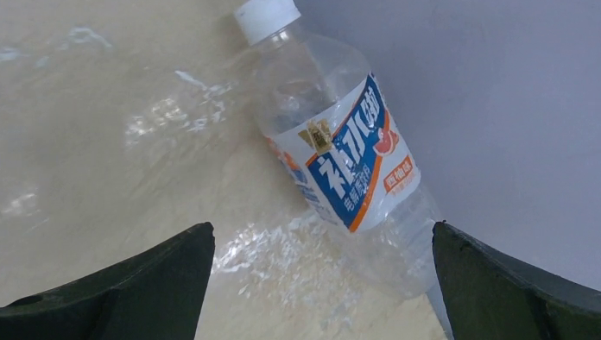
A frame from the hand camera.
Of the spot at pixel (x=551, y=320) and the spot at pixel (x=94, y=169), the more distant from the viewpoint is the spot at pixel (x=94, y=169).
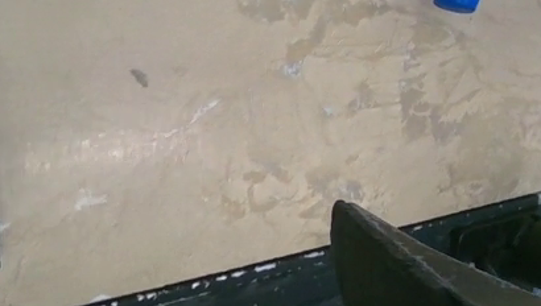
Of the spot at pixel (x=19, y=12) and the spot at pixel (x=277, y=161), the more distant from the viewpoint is the spot at pixel (x=277, y=161).
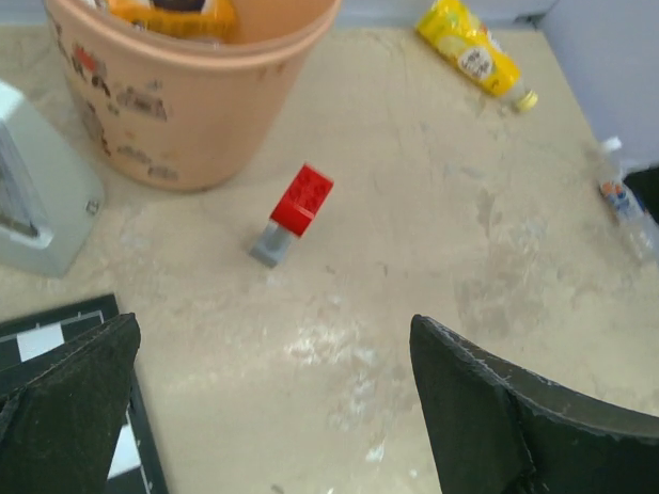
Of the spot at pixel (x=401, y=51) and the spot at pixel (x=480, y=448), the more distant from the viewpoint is the spot at pixel (x=401, y=51).
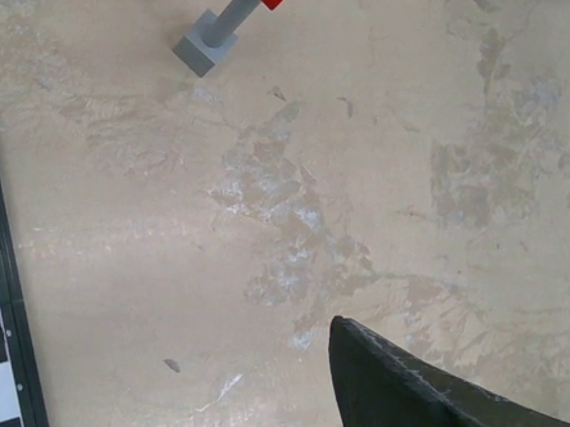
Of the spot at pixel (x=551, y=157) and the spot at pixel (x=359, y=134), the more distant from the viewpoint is the spot at pixel (x=551, y=157).
